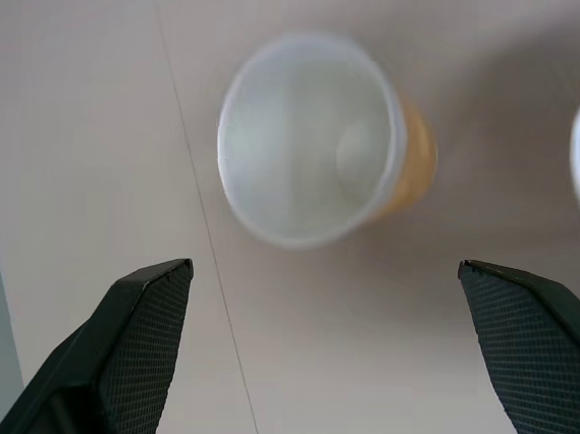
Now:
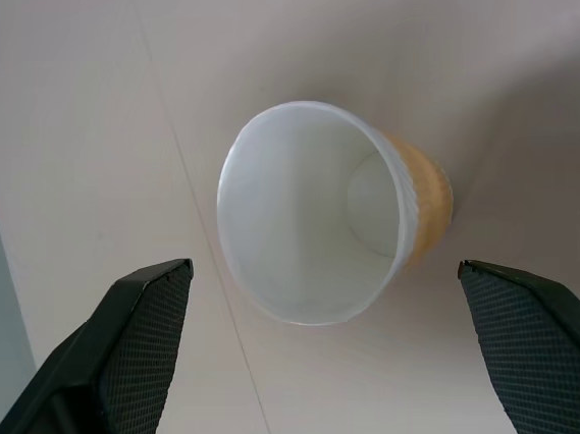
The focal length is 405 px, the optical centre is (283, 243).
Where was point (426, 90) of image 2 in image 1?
[420, 60]
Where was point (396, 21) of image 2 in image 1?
out of view
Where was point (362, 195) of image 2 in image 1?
[353, 158]
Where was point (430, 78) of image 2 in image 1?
[424, 49]
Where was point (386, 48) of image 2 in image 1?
[385, 19]
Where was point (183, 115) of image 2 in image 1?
[182, 77]
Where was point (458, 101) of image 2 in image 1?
[448, 72]
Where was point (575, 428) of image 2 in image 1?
on the gripper
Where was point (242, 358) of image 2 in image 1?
[224, 319]
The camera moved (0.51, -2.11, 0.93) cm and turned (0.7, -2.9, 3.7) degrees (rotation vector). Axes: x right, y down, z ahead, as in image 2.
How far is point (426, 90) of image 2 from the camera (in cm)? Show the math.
Same point in image 1: (420, 60)
Lens distortion: small
Corrected for the turn = (420, 60) rotated by (-0.7, 2.9, -3.7) degrees = (430, 54)
Disparity in y = 54 - 90 = -36 px
Pixels from centre = 54 - 243 = -189 px
Depth = (focal length * move down - pixels from centre * move ahead) / disparity = (405 * (-2.11) - (-189) * 0.93) / (-36) = (-854.55 - (-175.77)) / (-36) = -678.78 / (-36) = 18.9 cm
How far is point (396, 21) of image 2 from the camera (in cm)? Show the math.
Same point in image 1: out of view, so can't triangulate
Depth by eye ≈ 18.6 cm
